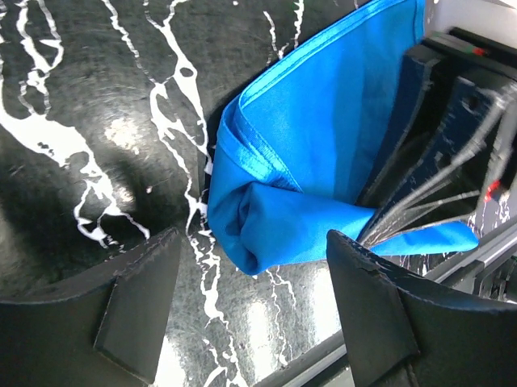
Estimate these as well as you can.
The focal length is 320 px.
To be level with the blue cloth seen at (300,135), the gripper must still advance 2.8 inches.
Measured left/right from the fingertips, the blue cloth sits 1.0 inches right.
